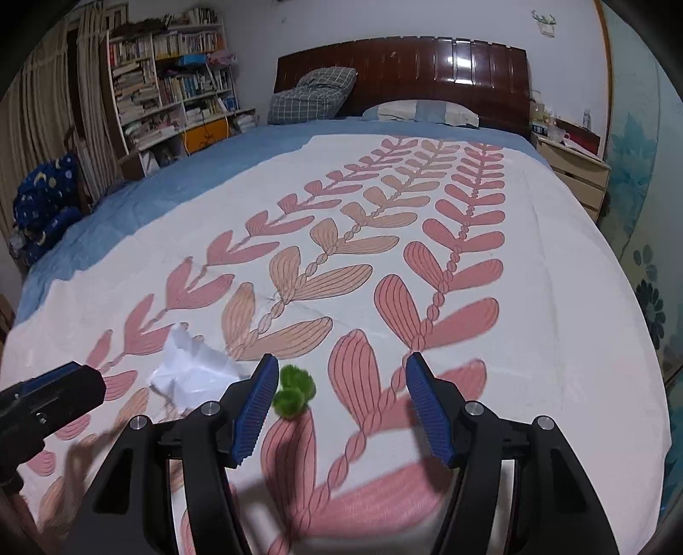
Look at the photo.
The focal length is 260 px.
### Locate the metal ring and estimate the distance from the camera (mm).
not in view

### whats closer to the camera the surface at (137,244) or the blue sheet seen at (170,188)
surface at (137,244)

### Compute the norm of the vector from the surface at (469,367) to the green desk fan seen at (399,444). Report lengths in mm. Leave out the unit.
not in the image

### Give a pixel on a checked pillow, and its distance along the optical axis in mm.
(313,94), 1173mm

